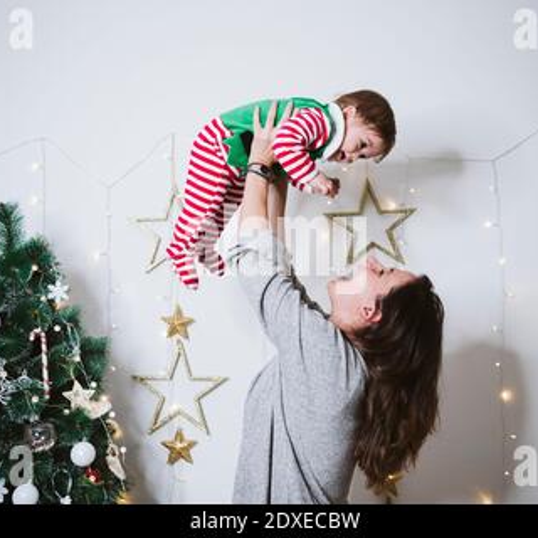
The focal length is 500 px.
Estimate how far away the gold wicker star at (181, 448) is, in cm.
217.0
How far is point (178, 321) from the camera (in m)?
2.188
